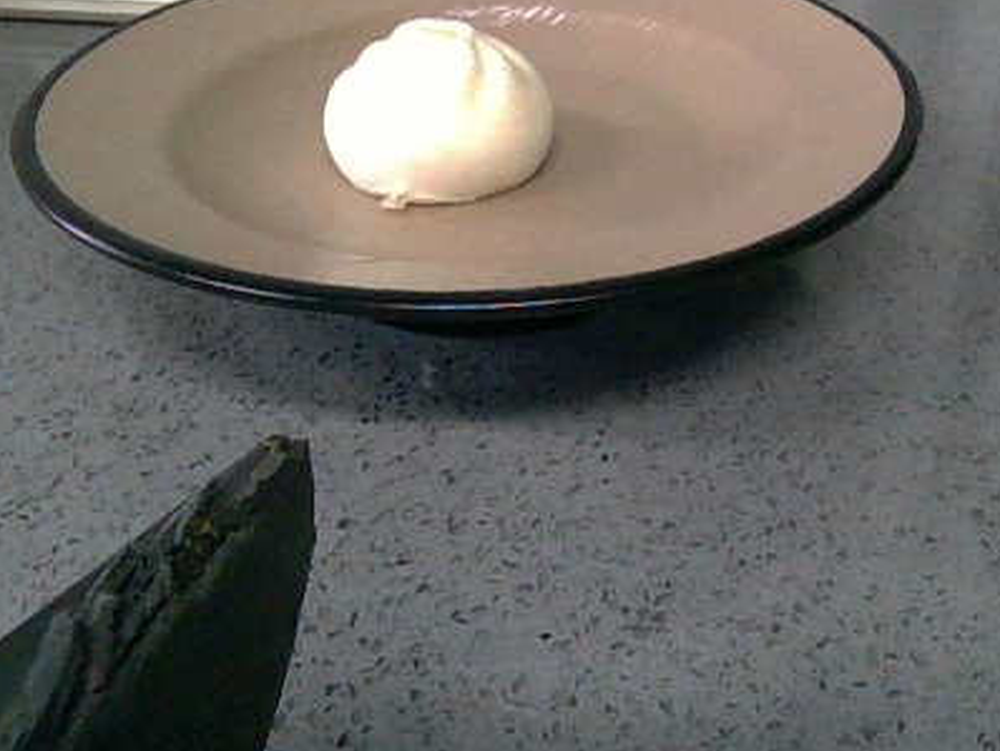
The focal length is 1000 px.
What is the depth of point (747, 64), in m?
0.297
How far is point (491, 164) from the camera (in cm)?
23.9
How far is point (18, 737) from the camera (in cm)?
6.1
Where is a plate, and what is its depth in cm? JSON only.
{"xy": [734, 119], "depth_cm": 28.1}
